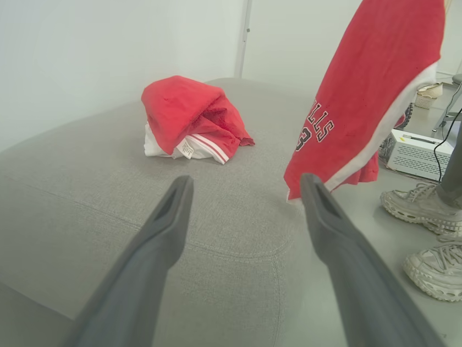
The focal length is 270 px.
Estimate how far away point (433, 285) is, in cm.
69.7
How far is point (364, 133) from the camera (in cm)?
26.5
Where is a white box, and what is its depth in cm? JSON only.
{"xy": [416, 153], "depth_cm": 131.3}
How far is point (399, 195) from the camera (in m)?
1.041
